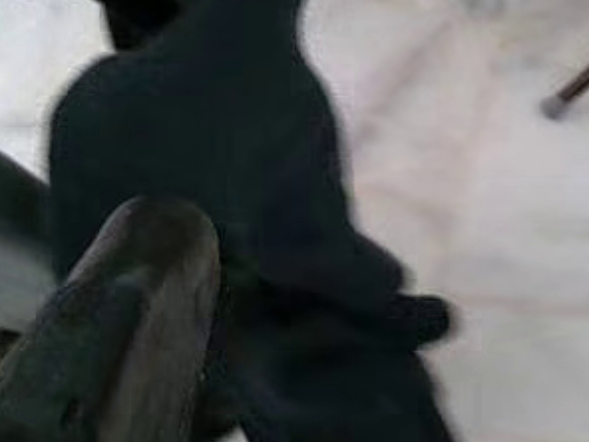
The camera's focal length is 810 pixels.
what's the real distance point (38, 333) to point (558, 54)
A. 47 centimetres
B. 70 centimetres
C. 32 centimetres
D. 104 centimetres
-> D. 104 centimetres
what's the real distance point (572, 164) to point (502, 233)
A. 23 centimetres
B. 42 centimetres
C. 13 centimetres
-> C. 13 centimetres
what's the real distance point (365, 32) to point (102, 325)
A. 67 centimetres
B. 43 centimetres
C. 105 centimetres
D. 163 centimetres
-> C. 105 centimetres
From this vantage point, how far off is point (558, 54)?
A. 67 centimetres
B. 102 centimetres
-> B. 102 centimetres
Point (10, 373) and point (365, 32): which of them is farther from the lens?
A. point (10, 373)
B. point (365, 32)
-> B. point (365, 32)
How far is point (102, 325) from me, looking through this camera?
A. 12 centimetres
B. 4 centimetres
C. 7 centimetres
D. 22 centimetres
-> C. 7 centimetres
